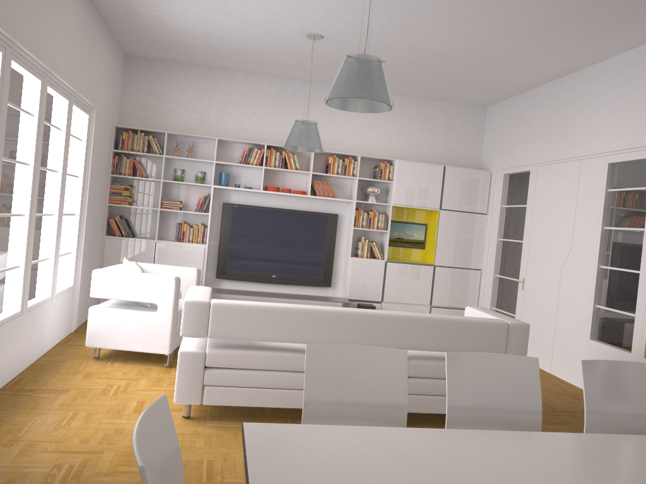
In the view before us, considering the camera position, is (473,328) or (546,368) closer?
(473,328)

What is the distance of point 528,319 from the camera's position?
22.8 feet

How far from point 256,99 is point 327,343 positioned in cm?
493

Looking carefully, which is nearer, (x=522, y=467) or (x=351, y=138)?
(x=522, y=467)

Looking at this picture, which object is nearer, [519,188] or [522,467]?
[522,467]

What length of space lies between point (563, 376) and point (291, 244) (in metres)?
3.89

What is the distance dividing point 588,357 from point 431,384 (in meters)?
2.54

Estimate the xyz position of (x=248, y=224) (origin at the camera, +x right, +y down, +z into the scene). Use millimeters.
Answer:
(-1057, -80, 7906)

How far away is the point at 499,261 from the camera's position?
26.1 ft

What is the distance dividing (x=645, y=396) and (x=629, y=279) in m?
2.99

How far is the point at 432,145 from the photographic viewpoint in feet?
28.0

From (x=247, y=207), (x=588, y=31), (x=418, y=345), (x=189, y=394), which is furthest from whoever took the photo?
(x=247, y=207)

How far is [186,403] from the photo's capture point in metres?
3.87

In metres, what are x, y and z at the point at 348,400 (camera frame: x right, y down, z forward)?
(0.11, 0.76, 2.48)

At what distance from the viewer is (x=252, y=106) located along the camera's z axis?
26.4 feet

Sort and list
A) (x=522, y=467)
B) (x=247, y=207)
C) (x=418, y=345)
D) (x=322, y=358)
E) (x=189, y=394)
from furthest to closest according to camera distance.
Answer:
1. (x=247, y=207)
2. (x=418, y=345)
3. (x=189, y=394)
4. (x=322, y=358)
5. (x=522, y=467)

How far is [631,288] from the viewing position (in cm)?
535

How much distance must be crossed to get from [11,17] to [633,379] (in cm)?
433

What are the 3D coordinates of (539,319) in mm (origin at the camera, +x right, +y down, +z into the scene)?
(2609, 1079, 6733)

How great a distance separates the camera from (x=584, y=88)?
6.30 metres

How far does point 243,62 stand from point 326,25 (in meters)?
2.05

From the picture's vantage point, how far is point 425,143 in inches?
335

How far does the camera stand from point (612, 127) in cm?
578
